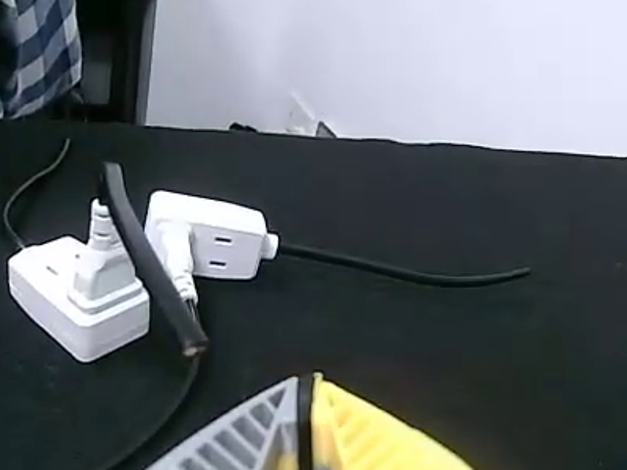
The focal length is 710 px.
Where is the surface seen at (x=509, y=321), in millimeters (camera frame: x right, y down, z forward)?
(92, 40, 327)

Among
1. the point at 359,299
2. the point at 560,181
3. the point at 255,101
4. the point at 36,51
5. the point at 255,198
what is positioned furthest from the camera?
the point at 255,101

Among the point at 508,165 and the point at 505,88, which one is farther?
the point at 505,88

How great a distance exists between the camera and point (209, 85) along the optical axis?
2.03m

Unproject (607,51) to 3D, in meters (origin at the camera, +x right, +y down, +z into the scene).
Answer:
(0.360, -0.225, 0.872)

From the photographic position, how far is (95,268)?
23.4 centimetres

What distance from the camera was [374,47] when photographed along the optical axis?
56.57 inches

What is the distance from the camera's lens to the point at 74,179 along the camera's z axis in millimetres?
345

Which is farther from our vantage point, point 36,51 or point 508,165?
point 36,51

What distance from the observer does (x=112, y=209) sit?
0.17 m

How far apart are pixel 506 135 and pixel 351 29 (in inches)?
23.52

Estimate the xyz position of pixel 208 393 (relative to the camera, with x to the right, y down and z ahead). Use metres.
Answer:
(-0.036, 0.055, 0.245)

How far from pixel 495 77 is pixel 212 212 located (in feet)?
2.86

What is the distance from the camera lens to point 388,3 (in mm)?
1381

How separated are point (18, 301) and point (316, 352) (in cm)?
11.1

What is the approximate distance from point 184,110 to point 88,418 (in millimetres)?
1910

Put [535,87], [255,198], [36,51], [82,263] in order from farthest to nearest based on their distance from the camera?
[535,87], [36,51], [255,198], [82,263]

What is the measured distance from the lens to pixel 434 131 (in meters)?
1.24

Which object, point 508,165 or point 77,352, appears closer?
point 77,352

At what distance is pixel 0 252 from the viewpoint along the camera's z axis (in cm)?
28.6

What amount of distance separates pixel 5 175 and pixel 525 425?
0.835 feet

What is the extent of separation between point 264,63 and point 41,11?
1.40m

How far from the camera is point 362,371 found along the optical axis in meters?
0.27
